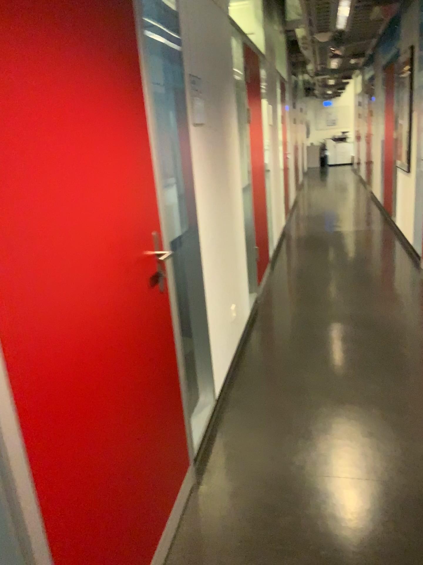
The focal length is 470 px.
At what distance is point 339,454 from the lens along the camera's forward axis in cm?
215

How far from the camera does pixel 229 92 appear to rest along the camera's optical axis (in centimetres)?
295

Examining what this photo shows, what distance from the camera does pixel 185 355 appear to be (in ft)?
6.53

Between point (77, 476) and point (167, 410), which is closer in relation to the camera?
point (77, 476)

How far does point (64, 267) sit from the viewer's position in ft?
3.52

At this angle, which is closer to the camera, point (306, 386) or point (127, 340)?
point (127, 340)

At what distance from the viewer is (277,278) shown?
15.8ft

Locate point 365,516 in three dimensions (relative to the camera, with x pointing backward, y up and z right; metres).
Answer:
(-1.81, -0.92, 0.60)

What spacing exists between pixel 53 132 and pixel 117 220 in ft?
1.14

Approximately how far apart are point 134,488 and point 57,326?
66cm

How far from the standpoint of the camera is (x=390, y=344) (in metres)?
3.21

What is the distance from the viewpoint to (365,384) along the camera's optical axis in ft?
8.97

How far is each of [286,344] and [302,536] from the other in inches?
65.1

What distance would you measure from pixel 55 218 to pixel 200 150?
4.57ft

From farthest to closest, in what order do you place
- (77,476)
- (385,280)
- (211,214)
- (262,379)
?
(385,280) → (262,379) → (211,214) → (77,476)

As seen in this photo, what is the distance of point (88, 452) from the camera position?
1.16 meters

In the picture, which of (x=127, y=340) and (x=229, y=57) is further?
(x=229, y=57)

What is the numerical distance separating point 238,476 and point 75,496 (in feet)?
3.70

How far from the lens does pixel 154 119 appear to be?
1894 mm

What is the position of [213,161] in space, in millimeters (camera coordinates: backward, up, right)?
(-2551, 624, 17)

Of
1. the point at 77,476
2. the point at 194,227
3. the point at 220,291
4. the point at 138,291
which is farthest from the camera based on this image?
the point at 220,291

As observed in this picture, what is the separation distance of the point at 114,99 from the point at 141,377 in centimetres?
84

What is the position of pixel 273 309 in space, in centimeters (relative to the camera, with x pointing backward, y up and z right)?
(-397, -28, 53)
